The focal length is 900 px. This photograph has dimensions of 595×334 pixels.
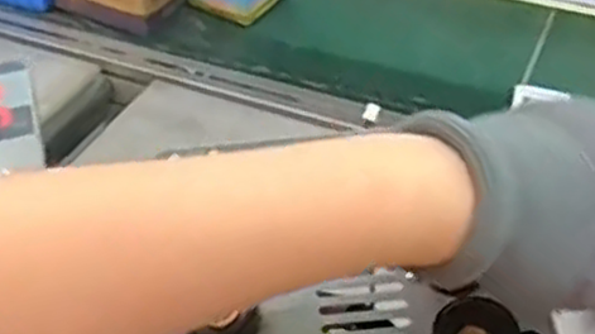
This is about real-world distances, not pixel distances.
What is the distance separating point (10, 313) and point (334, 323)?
0.467 feet

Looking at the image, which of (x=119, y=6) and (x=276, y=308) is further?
(x=119, y=6)

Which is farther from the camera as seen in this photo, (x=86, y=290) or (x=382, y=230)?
(x=382, y=230)

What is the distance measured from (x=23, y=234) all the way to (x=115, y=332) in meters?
0.041

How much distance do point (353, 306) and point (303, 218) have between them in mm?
87

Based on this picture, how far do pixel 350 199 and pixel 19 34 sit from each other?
0.884m

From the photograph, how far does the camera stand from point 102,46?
1048mm

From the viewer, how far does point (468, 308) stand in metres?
0.340

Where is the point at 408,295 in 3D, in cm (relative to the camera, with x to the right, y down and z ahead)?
(4.3, 4.9, 35.2)

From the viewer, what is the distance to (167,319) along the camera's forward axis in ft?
0.890

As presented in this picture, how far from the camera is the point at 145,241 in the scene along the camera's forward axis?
26.0 cm

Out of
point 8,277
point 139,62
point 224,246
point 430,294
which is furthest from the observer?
point 139,62

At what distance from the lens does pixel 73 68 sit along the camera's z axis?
1036 mm

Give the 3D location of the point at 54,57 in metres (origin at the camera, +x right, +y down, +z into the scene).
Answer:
(-0.287, -0.129, 1.049)

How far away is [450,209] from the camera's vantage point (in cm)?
28.6

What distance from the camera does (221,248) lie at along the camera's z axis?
10.57 inches

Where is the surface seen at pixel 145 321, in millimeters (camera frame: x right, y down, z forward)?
(-45, 46, 268)

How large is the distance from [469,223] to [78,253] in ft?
0.397

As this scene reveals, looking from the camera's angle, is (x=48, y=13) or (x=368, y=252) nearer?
(x=368, y=252)

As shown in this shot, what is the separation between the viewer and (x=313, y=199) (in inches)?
10.92

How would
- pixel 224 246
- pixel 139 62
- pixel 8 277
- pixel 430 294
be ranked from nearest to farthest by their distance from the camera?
pixel 8 277, pixel 224 246, pixel 430 294, pixel 139 62

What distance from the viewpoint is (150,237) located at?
0.261 metres
